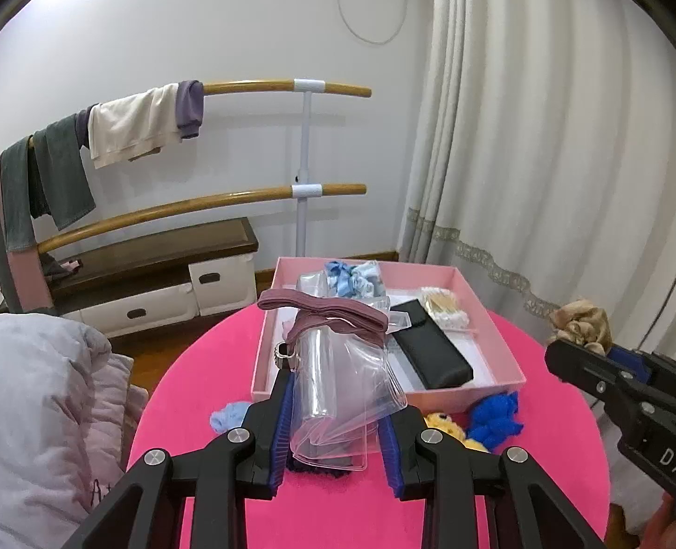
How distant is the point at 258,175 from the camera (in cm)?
145.8

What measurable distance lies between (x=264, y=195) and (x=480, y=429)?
1132mm

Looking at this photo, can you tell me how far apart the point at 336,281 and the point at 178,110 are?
0.95 meters

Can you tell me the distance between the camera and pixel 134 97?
74.5 cm

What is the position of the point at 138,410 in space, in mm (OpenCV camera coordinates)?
(-538, 349, 588)

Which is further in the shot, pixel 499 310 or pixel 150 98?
pixel 499 310

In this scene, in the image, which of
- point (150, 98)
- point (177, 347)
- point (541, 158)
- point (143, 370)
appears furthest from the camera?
point (177, 347)

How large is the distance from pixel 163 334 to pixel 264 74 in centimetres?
142.4

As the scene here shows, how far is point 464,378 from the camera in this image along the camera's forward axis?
28.0 centimetres

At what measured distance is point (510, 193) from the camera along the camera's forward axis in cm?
111.3

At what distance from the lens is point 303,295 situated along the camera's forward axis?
121 mm

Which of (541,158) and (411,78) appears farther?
(411,78)

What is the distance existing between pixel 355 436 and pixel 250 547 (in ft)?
0.62

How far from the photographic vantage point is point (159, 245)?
1.20 m

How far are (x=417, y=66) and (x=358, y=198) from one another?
0.97 m

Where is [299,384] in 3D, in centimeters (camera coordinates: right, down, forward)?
(-1.3, 3.7, 9.5)

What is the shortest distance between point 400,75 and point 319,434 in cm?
186.8

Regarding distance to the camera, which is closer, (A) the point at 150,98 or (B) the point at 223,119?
(A) the point at 150,98

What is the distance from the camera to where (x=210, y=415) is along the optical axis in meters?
0.26

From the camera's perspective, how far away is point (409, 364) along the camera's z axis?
0.34 meters

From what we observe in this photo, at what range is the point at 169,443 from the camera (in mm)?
224

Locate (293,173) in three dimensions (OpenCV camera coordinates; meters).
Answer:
(-0.242, -0.561, 1.532)

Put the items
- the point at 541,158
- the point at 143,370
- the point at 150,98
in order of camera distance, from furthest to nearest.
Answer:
the point at 143,370, the point at 541,158, the point at 150,98
